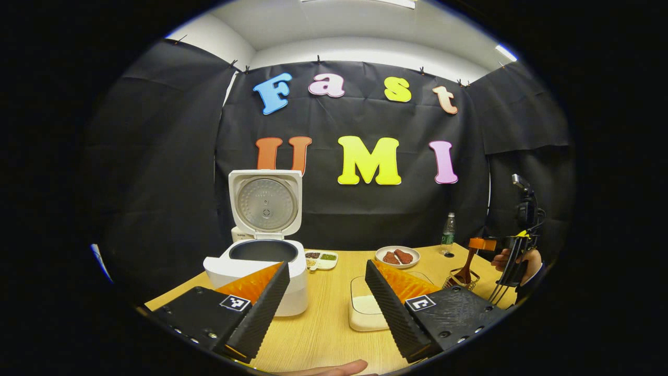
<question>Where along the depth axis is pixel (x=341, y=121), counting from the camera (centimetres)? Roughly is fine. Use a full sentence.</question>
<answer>The estimated depth of pixel (x=341, y=121) from the camera is 92 centimetres.</answer>
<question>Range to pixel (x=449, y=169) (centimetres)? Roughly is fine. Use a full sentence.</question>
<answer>The estimated depth of pixel (x=449, y=169) from the camera is 89 centimetres.</answer>
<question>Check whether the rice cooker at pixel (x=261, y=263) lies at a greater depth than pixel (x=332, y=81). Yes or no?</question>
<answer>No.</answer>
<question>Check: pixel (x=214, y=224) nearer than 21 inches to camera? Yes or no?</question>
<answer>No.</answer>
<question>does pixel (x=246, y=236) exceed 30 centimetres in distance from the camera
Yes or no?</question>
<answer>Yes.</answer>
